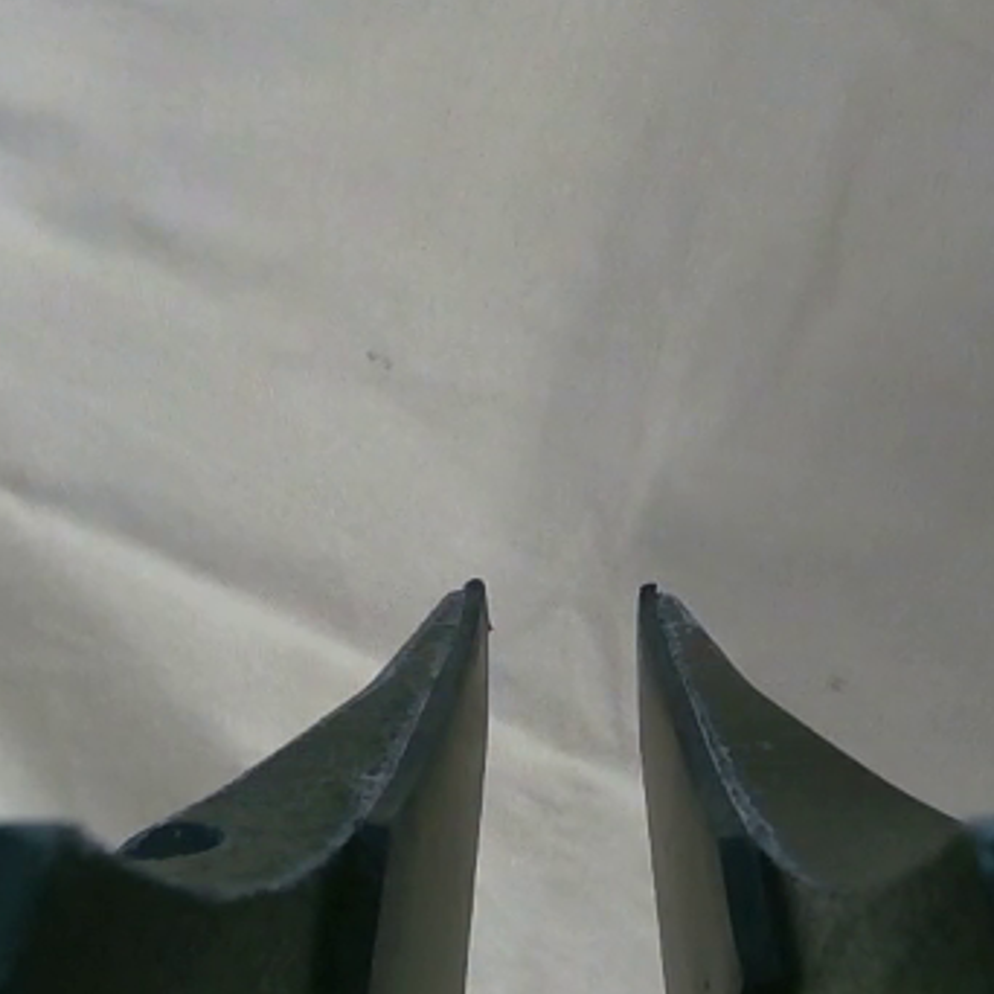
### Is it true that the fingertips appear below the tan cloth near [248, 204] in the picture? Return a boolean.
true

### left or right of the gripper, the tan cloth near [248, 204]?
left

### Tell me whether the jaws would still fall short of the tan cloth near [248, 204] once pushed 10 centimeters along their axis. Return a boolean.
false

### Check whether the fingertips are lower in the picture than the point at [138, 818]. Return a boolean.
false

